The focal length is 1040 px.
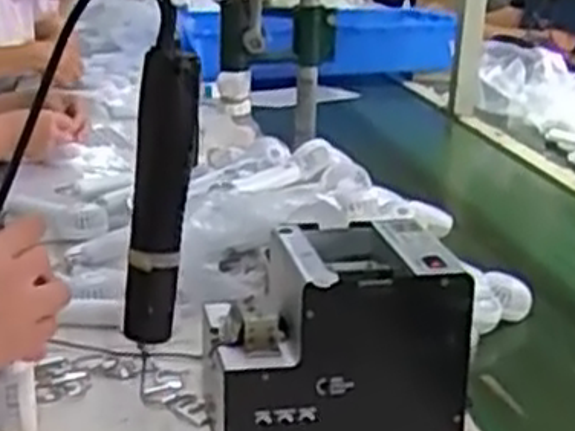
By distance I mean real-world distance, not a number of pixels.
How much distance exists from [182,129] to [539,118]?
1315 millimetres

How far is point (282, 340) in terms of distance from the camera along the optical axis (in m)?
0.774

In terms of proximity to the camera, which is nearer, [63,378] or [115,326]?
[63,378]

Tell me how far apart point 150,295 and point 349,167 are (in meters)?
0.519

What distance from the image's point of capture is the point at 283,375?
0.747m

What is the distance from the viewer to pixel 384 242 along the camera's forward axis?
834 millimetres

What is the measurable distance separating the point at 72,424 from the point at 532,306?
1.688ft

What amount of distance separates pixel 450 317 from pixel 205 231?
33.8 centimetres

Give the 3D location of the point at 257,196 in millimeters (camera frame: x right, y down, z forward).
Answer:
(-30, -19, 1041)

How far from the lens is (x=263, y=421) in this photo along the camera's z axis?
2.473ft

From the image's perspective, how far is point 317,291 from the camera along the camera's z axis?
2.400ft

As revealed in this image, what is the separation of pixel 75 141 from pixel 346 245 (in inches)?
31.60

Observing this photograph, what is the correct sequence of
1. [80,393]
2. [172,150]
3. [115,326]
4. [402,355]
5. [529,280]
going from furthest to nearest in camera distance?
[529,280], [115,326], [80,393], [402,355], [172,150]

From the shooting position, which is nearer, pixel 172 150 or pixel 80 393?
pixel 172 150

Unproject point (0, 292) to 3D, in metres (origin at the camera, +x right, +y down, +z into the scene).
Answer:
(-0.183, 0.050, 0.652)

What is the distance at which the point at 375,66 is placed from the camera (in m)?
2.270

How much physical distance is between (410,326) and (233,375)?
0.130 metres

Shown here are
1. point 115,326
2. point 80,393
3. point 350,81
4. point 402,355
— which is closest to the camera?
point 402,355

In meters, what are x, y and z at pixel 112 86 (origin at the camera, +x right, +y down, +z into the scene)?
(-0.331, -0.245, 1.946)

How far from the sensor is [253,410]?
751mm

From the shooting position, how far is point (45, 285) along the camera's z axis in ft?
2.260

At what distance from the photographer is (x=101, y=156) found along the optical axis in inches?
63.35
